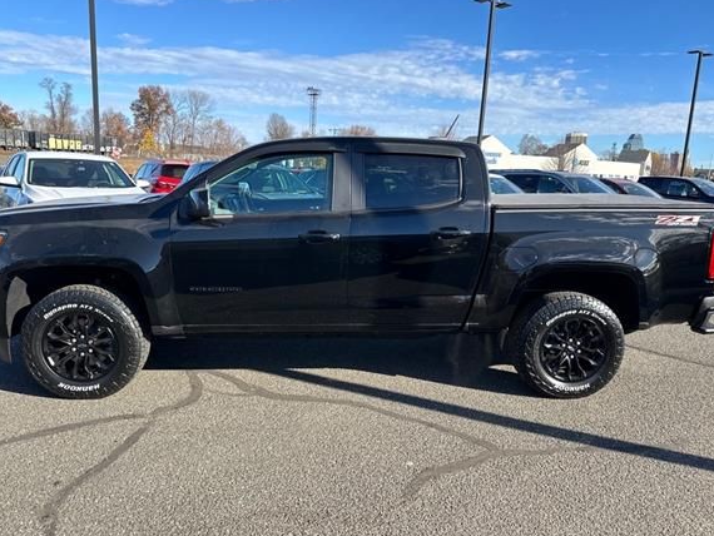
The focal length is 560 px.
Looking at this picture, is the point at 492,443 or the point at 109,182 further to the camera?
the point at 109,182

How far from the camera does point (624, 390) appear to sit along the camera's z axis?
4.27 m

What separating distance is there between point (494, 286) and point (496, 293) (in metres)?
0.06

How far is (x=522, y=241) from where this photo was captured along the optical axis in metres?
3.95

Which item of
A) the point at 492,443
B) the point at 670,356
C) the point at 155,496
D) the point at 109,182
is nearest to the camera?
the point at 155,496

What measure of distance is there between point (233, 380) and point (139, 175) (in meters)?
12.7

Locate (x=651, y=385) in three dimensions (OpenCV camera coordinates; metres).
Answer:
(2.31, 0.92, 4.38)

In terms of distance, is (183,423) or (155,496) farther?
(183,423)

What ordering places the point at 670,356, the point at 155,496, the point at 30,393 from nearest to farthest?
1. the point at 155,496
2. the point at 30,393
3. the point at 670,356

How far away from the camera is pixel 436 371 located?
4.58 meters

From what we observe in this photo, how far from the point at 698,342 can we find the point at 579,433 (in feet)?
9.38

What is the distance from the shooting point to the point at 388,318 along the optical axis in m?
4.08

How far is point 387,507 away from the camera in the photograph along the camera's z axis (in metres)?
2.72

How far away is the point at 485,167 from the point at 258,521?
9.24 feet

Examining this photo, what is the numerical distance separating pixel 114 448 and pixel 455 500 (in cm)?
195

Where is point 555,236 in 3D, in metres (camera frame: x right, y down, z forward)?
(1.40, -0.22, 3.94)

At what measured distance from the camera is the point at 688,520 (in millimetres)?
2651

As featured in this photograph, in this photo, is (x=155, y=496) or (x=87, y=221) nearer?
(x=155, y=496)

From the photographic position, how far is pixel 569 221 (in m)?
3.97

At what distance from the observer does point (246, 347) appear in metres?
5.08

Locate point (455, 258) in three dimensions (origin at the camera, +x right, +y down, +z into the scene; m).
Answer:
(0.69, -0.07, 3.96)

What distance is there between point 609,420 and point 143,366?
3.40 m

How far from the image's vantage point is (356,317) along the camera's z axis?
4.05m
